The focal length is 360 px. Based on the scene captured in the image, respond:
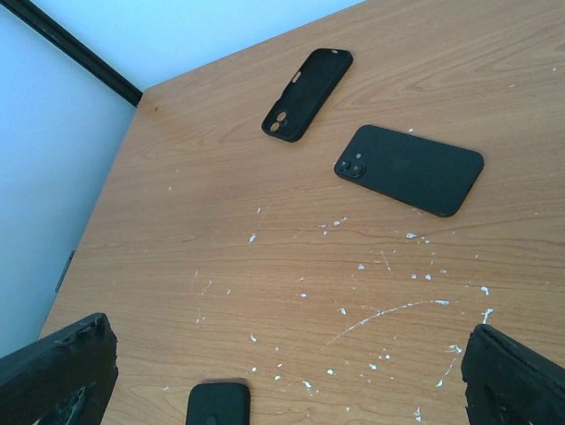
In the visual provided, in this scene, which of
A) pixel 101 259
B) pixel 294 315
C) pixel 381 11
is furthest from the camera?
pixel 101 259

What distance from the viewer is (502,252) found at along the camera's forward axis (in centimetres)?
29.5

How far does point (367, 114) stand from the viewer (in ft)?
1.433

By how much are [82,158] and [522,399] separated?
0.865 metres

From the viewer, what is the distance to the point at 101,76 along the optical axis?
0.797 metres

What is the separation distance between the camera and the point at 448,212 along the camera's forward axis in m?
0.327

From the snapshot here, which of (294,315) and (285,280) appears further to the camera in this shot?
(285,280)

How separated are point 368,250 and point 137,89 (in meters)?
0.736

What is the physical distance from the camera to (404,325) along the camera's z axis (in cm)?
31.1

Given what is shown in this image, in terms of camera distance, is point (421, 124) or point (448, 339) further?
point (421, 124)

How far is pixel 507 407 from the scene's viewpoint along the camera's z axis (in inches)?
3.14

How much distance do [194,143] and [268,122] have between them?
16.1cm

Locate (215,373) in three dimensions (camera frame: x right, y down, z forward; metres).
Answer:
(-0.073, 0.176, 0.395)

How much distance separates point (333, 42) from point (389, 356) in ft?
1.436

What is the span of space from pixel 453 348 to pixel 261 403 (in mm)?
187

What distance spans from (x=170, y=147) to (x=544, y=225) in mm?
568

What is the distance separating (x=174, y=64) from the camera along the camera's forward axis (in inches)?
29.59

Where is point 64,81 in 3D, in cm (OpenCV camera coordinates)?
(-45.6, -27.3, 75.3)

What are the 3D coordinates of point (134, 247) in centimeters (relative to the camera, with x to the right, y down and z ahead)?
(-23.6, 5.6, 57.9)

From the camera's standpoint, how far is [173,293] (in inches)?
19.08

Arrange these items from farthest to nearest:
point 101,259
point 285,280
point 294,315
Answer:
point 101,259, point 285,280, point 294,315

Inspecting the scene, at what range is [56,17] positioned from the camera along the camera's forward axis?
2.301 ft

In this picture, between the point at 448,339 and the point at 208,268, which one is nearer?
the point at 448,339
